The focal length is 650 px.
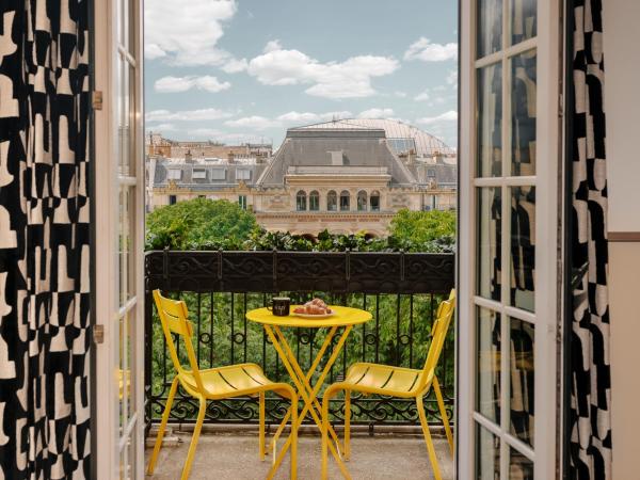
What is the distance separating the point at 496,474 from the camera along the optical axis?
2.50 meters

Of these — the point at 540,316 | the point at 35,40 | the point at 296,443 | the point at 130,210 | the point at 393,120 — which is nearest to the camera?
the point at 35,40

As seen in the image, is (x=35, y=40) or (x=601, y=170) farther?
(x=601, y=170)

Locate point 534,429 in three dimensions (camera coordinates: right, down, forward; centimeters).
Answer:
(72, 64, 219)

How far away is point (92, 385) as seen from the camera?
2080 mm

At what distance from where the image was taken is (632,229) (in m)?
2.63

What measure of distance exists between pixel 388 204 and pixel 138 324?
583 centimetres

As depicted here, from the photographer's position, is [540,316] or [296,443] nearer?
[540,316]

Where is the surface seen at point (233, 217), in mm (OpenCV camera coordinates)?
(-913, -241, 6844)

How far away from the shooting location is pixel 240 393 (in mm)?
3371

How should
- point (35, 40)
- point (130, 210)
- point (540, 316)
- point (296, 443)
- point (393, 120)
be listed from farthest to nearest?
1. point (393, 120)
2. point (296, 443)
3. point (130, 210)
4. point (540, 316)
5. point (35, 40)

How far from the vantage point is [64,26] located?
1.94 metres

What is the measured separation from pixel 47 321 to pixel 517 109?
1.72 m

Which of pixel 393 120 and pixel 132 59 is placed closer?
pixel 132 59

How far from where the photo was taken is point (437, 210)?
6.66 m

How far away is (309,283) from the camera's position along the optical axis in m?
4.15

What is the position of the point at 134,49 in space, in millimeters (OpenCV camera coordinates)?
(-763, -785, 2686)

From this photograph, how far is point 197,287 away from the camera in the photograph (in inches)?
162

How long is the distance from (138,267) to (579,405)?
178cm

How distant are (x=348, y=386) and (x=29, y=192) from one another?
7.05 feet

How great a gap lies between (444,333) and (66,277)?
199 centimetres

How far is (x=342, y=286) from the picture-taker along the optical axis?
4.15m

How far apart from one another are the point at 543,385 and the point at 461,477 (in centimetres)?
83
